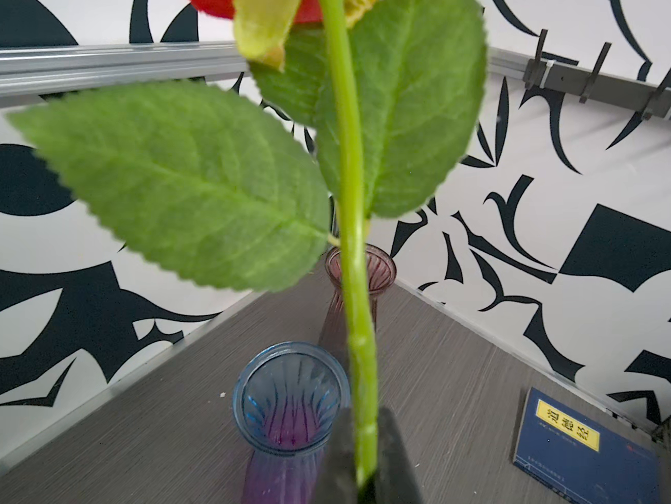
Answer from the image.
[request] What depth would a depth sensor at the camera report for pixel x=15, y=392? Answer in a sentence.
[reply] The distance between the lens and pixel x=15, y=392 is 463 mm.
[request] Estimate how far pixel x=560, y=435 lies from pixel x=17, y=22 in the physical scene. Answer in a sentence.
[reply] The segment joining pixel x=17, y=22 and pixel x=560, y=435 has a length of 799 mm.
[request] Given 500 mm, is pixel x=220, y=313 nearer the camera than that? (yes/no)
[reply] No
[request] Given pixel x=472, y=259 and pixel x=613, y=208, return the one farther from the camera. Answer in a sentence.
[reply] Comparing pixel x=472, y=259 with pixel x=613, y=208, the object at greater depth is pixel x=472, y=259.
[request] Give me the range from the camera to pixel x=656, y=195. Answer in a sentence.
[reply] The distance from the camera to pixel x=656, y=195 is 461 mm.
